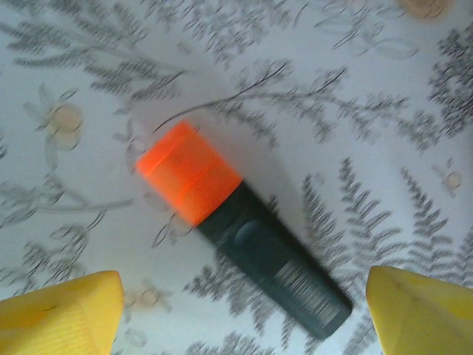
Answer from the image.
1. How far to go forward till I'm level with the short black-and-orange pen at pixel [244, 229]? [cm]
Roughly 2.0 cm
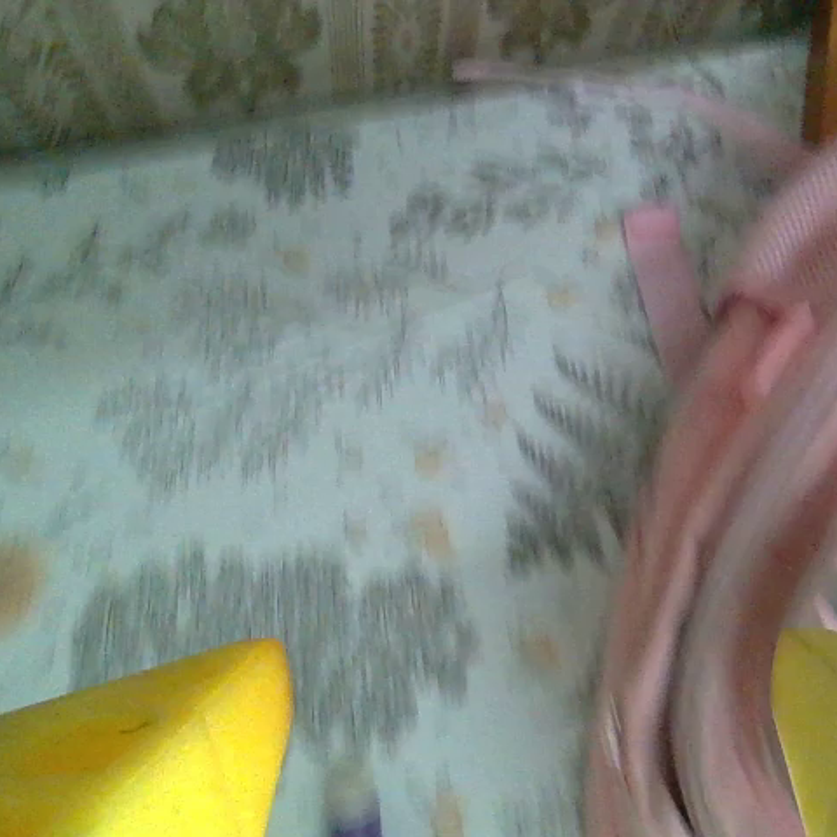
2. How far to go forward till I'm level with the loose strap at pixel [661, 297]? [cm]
Roughly 22.1 cm
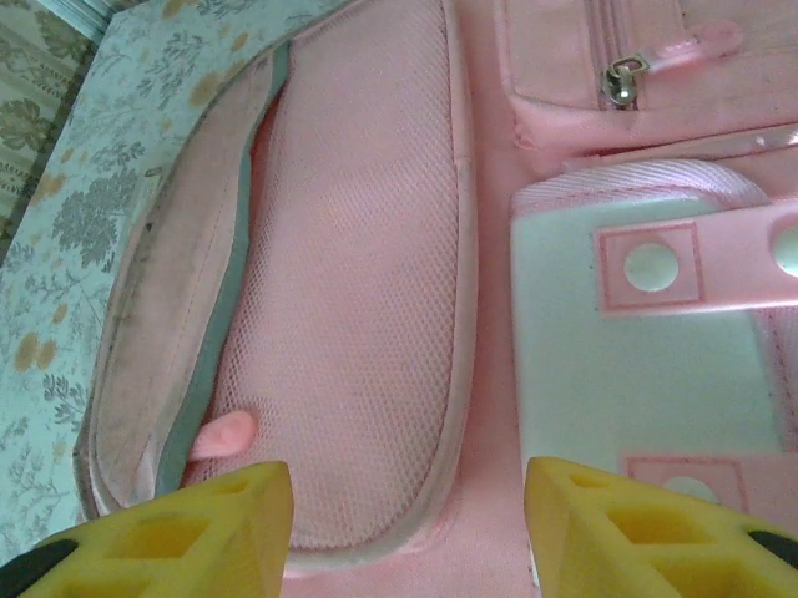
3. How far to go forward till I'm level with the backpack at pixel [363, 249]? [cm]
Roughly 8.4 cm
